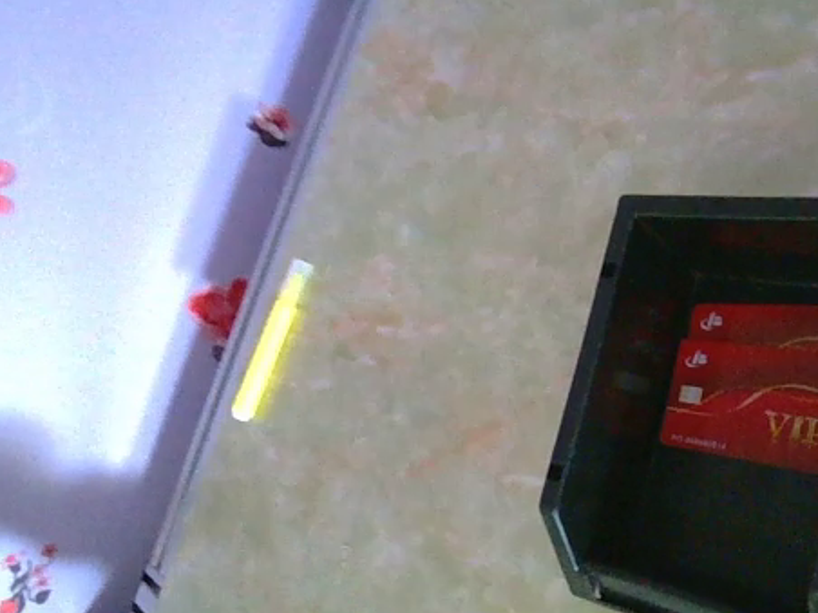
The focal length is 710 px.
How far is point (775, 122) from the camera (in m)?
0.355
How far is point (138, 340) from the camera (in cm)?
61.5
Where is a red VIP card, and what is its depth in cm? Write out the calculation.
Pixel: (759, 404)
Edge pixels: (749, 460), (770, 348)
Span in pixels = sqrt((770 - 749)**2 + (460 - 348)**2) = 114 px
True span ~ 5.3 cm
Distance = focal length * true span / span in pixels = 710 * 5.3 / 114 = 33.0 cm
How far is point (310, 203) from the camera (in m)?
0.566
